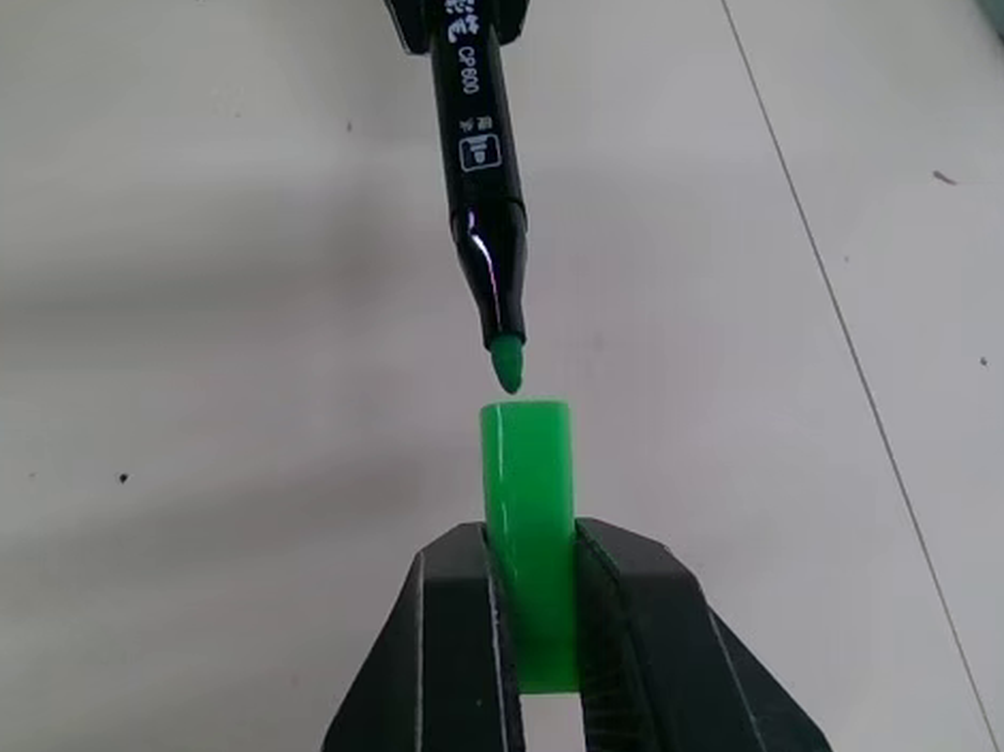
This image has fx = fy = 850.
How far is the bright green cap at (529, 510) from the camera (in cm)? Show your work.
True size ~ 3.3 cm
Edge pixels: (525, 399), (537, 692)
Size in pixels = sqrt((537 - 525)**2 + (692 - 399)**2) = 293 px
Depth = focal length * true size / size in pixels = 850 * 3.3 / 293 = 9.6 cm
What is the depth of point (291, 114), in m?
0.200
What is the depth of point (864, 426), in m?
0.257
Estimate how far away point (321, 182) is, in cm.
19.9
